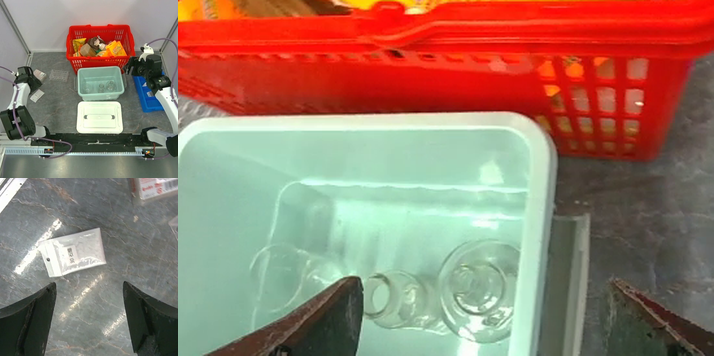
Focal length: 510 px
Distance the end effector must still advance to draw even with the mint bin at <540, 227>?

3.7 inches

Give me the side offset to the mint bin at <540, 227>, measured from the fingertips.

1.3 inches right

